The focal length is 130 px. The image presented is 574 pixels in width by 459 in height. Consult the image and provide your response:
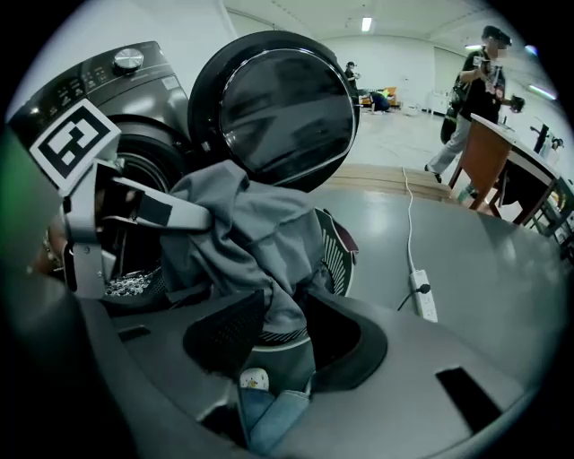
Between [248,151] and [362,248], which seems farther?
[362,248]

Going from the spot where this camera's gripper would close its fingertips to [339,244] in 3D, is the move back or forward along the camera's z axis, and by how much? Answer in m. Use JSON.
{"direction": "forward", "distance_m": 0.193}

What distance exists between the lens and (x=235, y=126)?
0.751ft

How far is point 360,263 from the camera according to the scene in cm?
46.5

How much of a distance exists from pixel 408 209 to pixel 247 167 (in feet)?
2.42

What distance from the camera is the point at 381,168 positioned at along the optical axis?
1.00 meters

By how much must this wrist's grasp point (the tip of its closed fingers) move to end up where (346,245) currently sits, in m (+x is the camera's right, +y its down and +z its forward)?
(0.139, -0.012, 0.174)

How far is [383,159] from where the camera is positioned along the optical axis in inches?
50.14

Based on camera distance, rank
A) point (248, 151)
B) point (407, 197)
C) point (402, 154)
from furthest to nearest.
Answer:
point (402, 154) → point (407, 197) → point (248, 151)

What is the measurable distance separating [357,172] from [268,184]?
0.96 m

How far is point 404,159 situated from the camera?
118.7 centimetres

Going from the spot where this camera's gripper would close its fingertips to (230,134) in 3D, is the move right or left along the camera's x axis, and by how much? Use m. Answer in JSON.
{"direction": "left", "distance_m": 0.106}

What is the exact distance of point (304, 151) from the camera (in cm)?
32.2

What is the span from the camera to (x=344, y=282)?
0.797ft

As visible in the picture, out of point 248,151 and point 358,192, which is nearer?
point 248,151

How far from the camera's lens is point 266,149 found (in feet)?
0.93

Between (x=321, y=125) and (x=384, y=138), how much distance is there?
2.24 metres

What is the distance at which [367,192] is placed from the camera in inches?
26.76

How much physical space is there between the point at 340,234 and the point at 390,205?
506 mm

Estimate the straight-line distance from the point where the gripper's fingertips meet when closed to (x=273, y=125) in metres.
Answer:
0.32

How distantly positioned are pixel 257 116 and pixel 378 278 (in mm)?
596

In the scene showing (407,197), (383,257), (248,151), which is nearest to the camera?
(248,151)

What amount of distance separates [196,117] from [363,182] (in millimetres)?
1010

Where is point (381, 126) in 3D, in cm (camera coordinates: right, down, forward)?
(186.0, -194.6, 195.4)

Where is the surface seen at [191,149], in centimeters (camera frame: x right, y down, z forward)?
(-22.9, -18.6, 26.0)

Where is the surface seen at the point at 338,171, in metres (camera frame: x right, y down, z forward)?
(0.437, -0.458, 1.045)
